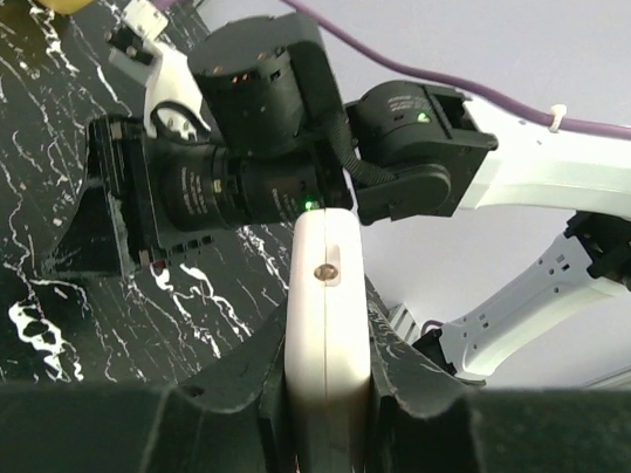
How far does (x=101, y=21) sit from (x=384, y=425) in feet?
2.152

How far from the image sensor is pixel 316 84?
238 millimetres

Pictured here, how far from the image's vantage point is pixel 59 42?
0.497 m

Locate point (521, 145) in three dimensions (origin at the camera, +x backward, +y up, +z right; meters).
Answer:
(-0.275, 0.056, 0.126)

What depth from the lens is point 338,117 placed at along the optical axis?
0.252 m

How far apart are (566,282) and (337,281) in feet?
1.286

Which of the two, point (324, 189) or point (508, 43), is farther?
point (508, 43)

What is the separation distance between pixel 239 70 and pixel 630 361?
0.842 metres

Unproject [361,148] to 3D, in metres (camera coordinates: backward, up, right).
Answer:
(-0.280, 0.054, 0.028)

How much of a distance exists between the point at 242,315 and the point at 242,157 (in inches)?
10.09

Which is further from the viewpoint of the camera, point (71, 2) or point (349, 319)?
point (71, 2)

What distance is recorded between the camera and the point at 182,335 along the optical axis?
414 mm

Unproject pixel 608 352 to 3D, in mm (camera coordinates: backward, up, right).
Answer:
(-764, -203, 511)

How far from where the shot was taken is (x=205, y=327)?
443mm

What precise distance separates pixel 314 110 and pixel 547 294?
0.313 metres

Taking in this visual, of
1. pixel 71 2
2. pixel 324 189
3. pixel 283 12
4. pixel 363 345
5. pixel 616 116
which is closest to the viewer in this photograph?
pixel 363 345

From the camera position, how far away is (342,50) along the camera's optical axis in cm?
83.3

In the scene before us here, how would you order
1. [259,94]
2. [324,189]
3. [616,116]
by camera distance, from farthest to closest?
[616,116], [324,189], [259,94]

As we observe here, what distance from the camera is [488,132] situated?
0.884 ft

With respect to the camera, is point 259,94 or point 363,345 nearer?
point 363,345

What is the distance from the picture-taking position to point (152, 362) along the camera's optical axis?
0.374 m

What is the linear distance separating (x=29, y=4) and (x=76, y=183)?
22.9 centimetres

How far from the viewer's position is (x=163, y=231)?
295mm
